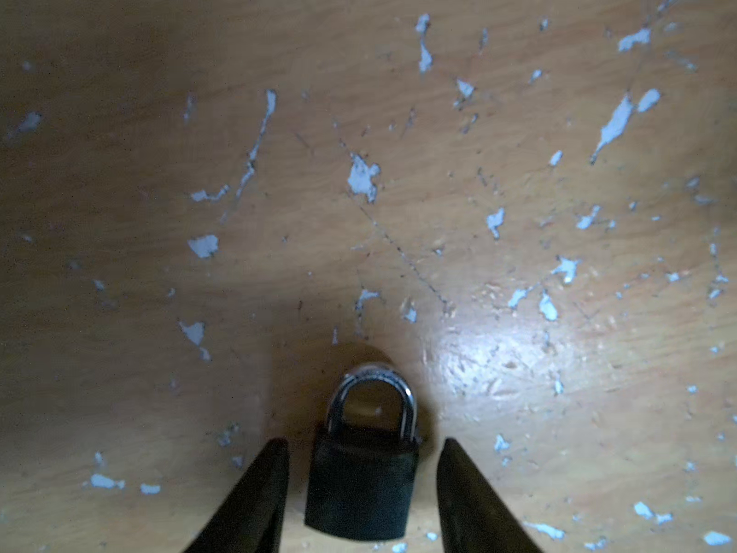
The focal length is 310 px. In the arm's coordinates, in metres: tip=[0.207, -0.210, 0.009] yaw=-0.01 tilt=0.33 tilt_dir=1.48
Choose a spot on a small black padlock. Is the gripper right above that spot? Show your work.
Small black padlock: at (360, 479)
Spot straight below the gripper: (357, 461)
Error right in the picture ≈ 0.001 m
Error up in the picture ≈ -0.003 m
Picture right, in the arm's axes = (cos(yaw), sin(yaw)) = (cos(-0.01), sin(-0.01)) = (1.000, -0.010)
Picture up, in the arm's axes = (-sin(yaw), cos(yaw)) = (0.010, 1.000)
Move = error right × picture right + error up × picture up = 0.001 × (1.000, -0.010) + (-0.003) × (0.010, 1.000) = (0.001, -0.003) m
Goal = tip + move = (0.207, -0.210) + (0.001, -0.003) = (0.208, -0.213) m
Distance to move = √(0.001² + (-0.003)²) = 0.003 m
Lined up (within 0.02 m)? 0.003 < 0.02, so yes
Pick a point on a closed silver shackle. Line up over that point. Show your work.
Closed silver shackle: at (374, 382)
Spot straight below the gripper: (357, 461)
Error right in the picture ≈ 0.006 m
Error up in the picture ≈ 0.020 m
Picture right, in the arm's axes = (cos(yaw), sin(yaw)) = (cos(-0.01), sin(-0.01)) = (1.000, -0.010)
Picture up, in the arm's axes = (-sin(yaw), cos(yaw)) = (0.010, 1.000)
Move = error right × picture right + error up × picture up = 0.006 × (1.000, -0.010) + 0.020 × (0.010, 1.000) = (0.006, 0.020) m
Goal = tip + move = (0.207, -0.210) + (0.006, 0.020) = (0.213, -0.190) m
Distance to move = √(0.006² + 0.020²) = 0.021 m
Lined up to begin with (within 0.02 m)? 0.021 ≥ 0.02, so no
